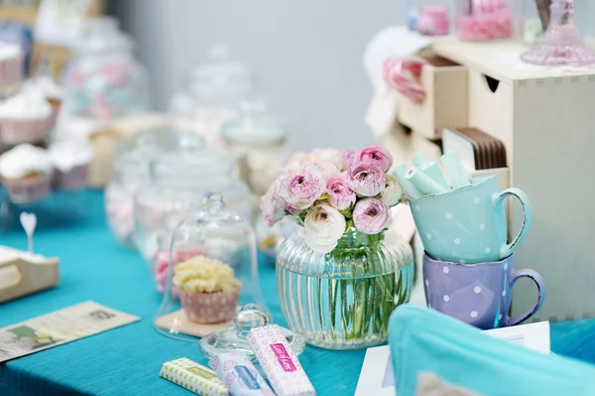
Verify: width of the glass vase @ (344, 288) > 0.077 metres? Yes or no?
yes

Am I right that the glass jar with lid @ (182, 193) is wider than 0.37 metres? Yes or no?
no

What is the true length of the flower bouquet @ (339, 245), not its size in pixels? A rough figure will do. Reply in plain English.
0.2 metres or so.

